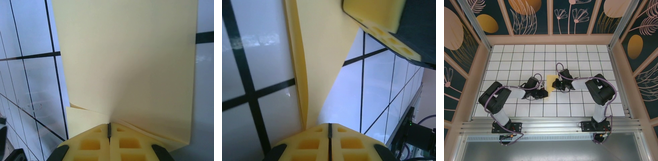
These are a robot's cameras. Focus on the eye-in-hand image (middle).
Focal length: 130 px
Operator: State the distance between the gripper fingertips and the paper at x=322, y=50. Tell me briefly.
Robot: The straight-line distance between the gripper tips and the paper at x=322, y=50 is 5.5 cm.
